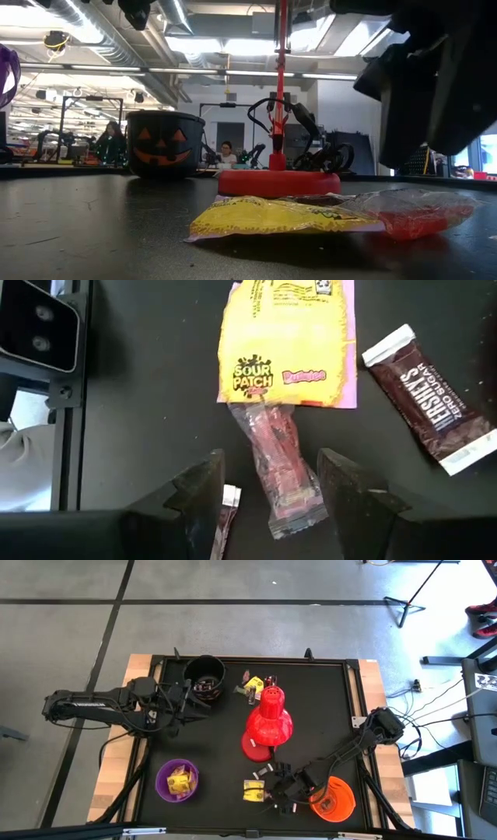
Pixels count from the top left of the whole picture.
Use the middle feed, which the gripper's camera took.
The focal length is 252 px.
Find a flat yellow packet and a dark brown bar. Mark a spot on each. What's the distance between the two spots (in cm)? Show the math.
Flat yellow packet: at (283, 346), depth ≈ 13.8 cm
Dark brown bar: at (435, 407), depth ≈ 12.7 cm
Difference in the image plane ≈ 8.3 cm
Depth difference = 13.8 - 12.7 = 1.1 cm
Straight-line distance = sqrt(difference in the image plane^2 + depth difference^2) = sqrt(8.3^2 + 1.1^2) = 8.4 cm
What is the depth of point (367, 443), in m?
0.138
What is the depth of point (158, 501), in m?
0.061
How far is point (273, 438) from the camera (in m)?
0.134
